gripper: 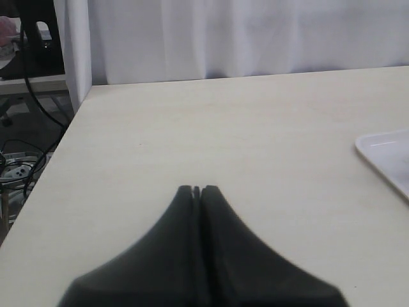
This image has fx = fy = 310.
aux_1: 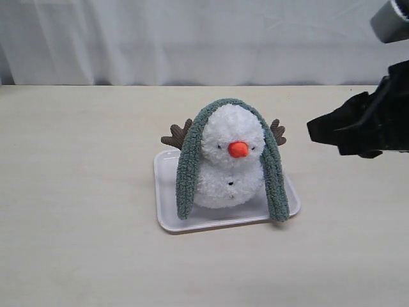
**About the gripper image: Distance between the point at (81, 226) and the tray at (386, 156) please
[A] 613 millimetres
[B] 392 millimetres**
[B]

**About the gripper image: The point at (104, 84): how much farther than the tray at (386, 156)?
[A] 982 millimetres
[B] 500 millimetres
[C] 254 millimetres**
[C]

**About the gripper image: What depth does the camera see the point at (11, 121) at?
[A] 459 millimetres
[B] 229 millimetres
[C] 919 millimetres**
[C]

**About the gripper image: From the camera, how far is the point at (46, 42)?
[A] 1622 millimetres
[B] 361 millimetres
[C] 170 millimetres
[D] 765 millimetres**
[D]

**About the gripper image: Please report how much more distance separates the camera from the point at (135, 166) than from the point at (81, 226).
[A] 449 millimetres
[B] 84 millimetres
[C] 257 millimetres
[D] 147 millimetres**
[B]

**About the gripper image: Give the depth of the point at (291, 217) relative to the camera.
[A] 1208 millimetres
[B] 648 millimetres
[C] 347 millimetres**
[C]

